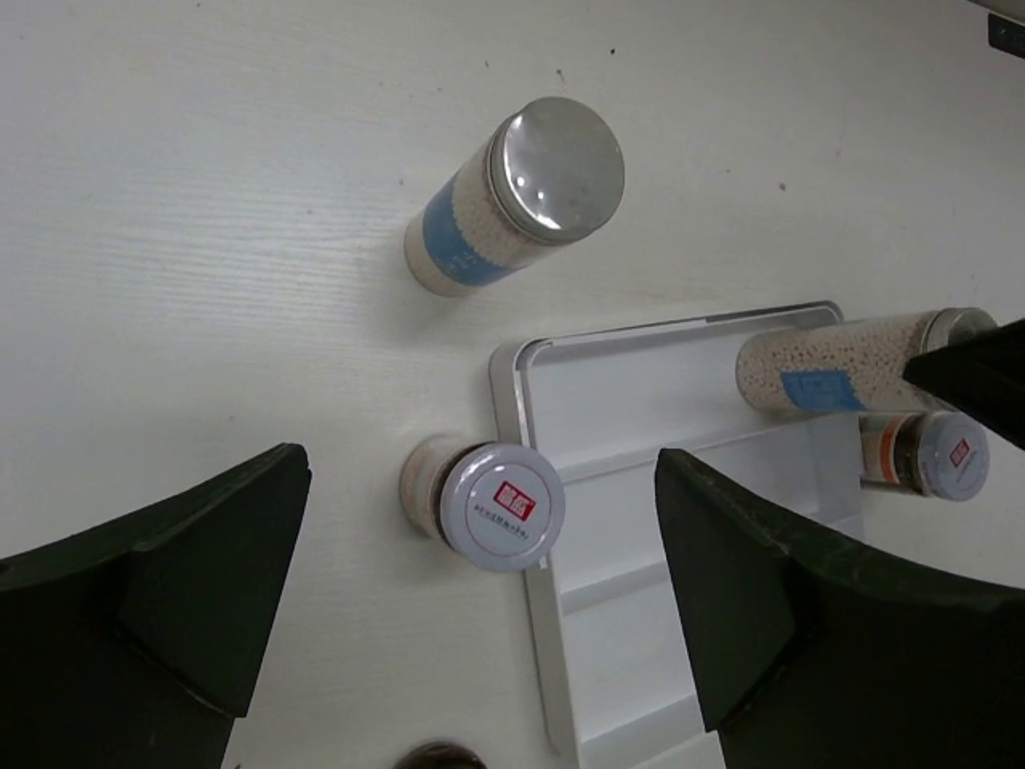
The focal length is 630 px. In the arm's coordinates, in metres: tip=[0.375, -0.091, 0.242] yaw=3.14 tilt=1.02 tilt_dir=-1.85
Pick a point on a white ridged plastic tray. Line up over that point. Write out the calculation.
White ridged plastic tray: pixel (602, 399)
Where the gripper would land: (328, 447)
Offset right in the image ≈ 0.178 m
Offset up in the image ≈ 0.031 m
Image right, in the arm's axes = (cos(yaw), sin(yaw)) = (cos(3.14), sin(3.14)) = (-1.000, 0.002)
Image up, in the arm's axes = (-sin(yaw), cos(yaw)) = (-0.002, -1.000)
Move = offset right × image right + offset up × image up = 0.178 × (-1.000, 0.002) + 0.031 × (-0.002, -1.000) = (-0.178, -0.031) m
Target = tip + move = (0.375, -0.091) + (-0.178, -0.031) = (0.197, -0.122) m
Length of the move = √((-0.178)² + (-0.031)²) = 0.181 m
Lined up before the move (within 0.02 m)? 0.181 ≥ 0.02, so no
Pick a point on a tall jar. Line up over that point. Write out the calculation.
Tall jar: pixel (844, 367)
Where the gripper would land: (328, 447)
Offset right in the image ≈ 0.294 m
Offset up in the image ≈ 0.049 m
Image right, in the arm's axes = (cos(yaw), sin(yaw)) = (cos(3.14), sin(3.14)) = (-1.000, 0.002)
Image up, in the arm's axes = (-sin(yaw), cos(yaw)) = (-0.002, -1.000)
Move = offset right × image right + offset up × image up = 0.294 × (-1.000, 0.002) + 0.049 × (-0.002, -1.000) = (-0.294, -0.048) m
Target = tip + move = (0.375, -0.091) + (-0.294, -0.048) = (0.081, -0.139) m
Length of the move = √((-0.294)² + (-0.048)²) = 0.298 m
Lined up before the move (within 0.02 m)? 0.298 ≥ 0.02, so no
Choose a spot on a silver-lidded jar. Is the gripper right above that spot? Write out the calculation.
Silver-lidded jar: pixel (542, 183)
Where the gripper would land: (328, 447)
Offset right in the image ≈ 0.059 m
Offset up in the image ≈ 0.107 m
Image right, in the arm's axes = (cos(yaw), sin(yaw)) = (cos(3.14), sin(3.14)) = (-1.000, 0.002)
Image up, in the arm's axes = (-sin(yaw), cos(yaw)) = (-0.002, -1.000)
Move = offset right × image right + offset up × image up = 0.059 × (-1.000, 0.002) + 0.107 × (-0.002, -1.000) = (-0.059, -0.107) m
Target = tip + move = (0.375, -0.091) + (-0.059, -0.107) = (0.316, -0.198) m
Length of the move = √((-0.059)² + (-0.107)²) = 0.122 m
Lined up (within 0.02 m)? 0.122 ≥ 0.02, so no
